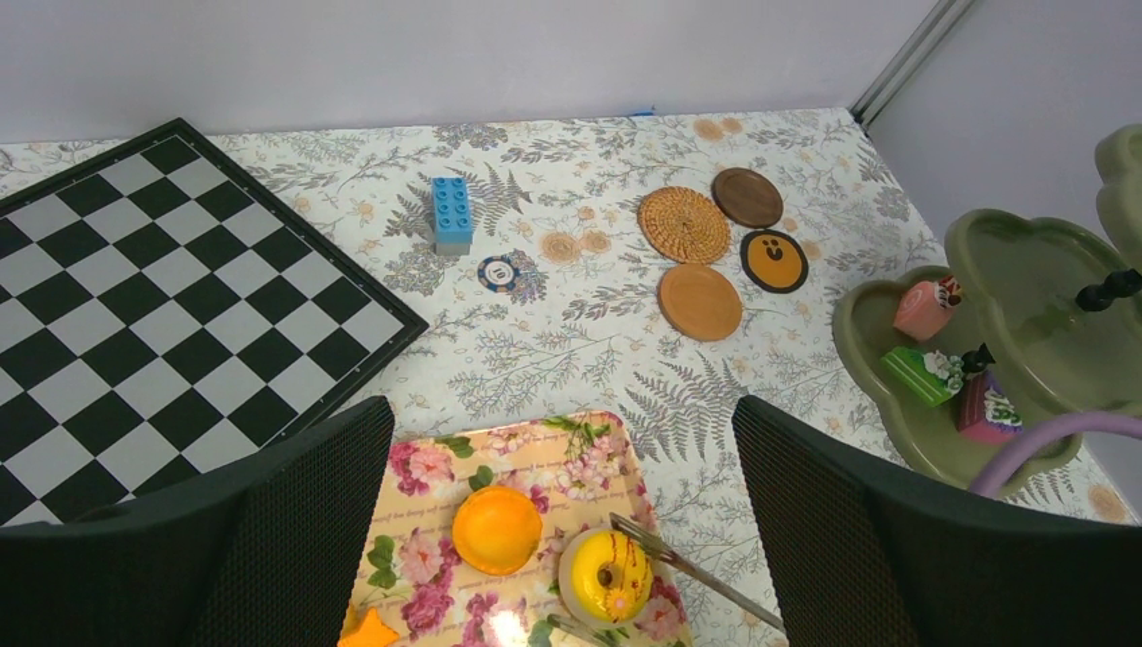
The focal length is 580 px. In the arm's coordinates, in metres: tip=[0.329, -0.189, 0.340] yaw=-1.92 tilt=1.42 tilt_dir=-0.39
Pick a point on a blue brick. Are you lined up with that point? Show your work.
Blue brick: pixel (450, 188)
Going straight down, the gripper lands at: (464, 578)
Gap right in the image: about -0.049 m
Gap up in the image: about 0.334 m
Image right, in the arm's axes = (cos(yaw), sin(yaw)) = (cos(-1.92), sin(-1.92)) = (-0.342, -0.940)
Image up, in the arm's axes = (-sin(yaw), cos(yaw)) = (0.940, -0.342)
Move = gap right * image right + gap up * image up = -0.049 * (-0.342, -0.940) + 0.334 * (0.940, -0.342) = (0.331, -0.068) m
Target = tip + move = (0.329, -0.189) + (0.331, -0.068) = (0.660, -0.257) m
Length of the move = sqrt(0.331^2 + (-0.068)^2) = 0.338 m
Lined up (within 0.02 m)? 0.338 >= 0.02, so no
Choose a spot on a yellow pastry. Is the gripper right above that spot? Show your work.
Yellow pastry: pixel (605, 565)
Going straight down, the gripper lands at: (464, 578)
Gap right in the image: about 0.098 m
Gap up in the image: about 0.009 m
Image right, in the arm's axes = (cos(yaw), sin(yaw)) = (cos(-1.92), sin(-1.92)) = (-0.342, -0.940)
Image up, in the arm's axes = (-sin(yaw), cos(yaw)) = (0.940, -0.342)
Move = gap right * image right + gap up * image up = 0.098 * (-0.342, -0.940) + 0.009 * (0.940, -0.342) = (-0.025, -0.095) m
Target = tip + move = (0.329, -0.189) + (-0.025, -0.095) = (0.304, -0.284) m
Length of the move = sqrt((-0.025)^2 + (-0.095)^2) = 0.098 m
Lined up (within 0.02 m)? 0.098 >= 0.02, so no
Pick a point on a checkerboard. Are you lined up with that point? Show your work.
Checkerboard: pixel (195, 324)
Going straight down, the gripper lands at: (464, 578)
Gap right in the image: about -0.226 m
Gap up in the image: about 0.172 m
Image right, in the arm's axes = (cos(yaw), sin(yaw)) = (cos(-1.92), sin(-1.92)) = (-0.342, -0.940)
Image up, in the arm's axes = (-sin(yaw), cos(yaw)) = (0.940, -0.342)
Move = gap right * image right + gap up * image up = -0.226 * (-0.342, -0.940) + 0.172 * (0.940, -0.342) = (0.239, 0.154) m
Target = tip + move = (0.329, -0.189) + (0.239, 0.154) = (0.568, -0.035) m
Length of the move = sqrt(0.239^2 + 0.154^2) = 0.284 m
Lined up (within 0.02 m)? 0.284 >= 0.02, so no
